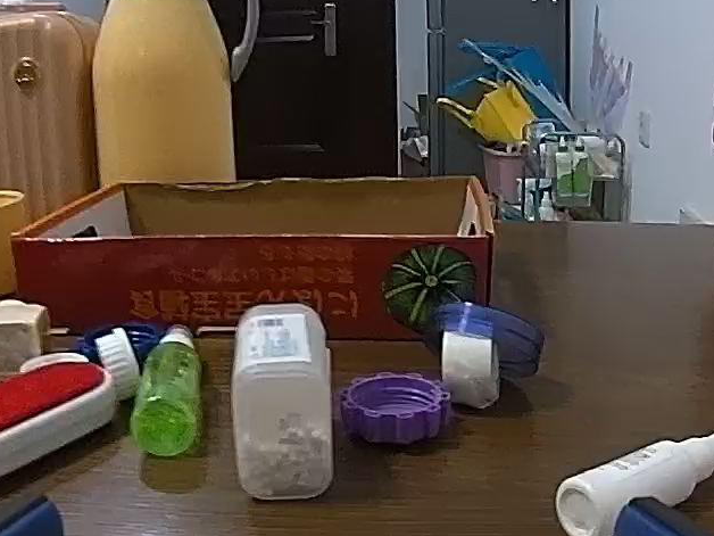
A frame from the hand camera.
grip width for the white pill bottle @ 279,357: 0.042 m
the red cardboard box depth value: 0.535 m
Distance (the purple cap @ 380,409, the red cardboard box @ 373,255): 0.139 m
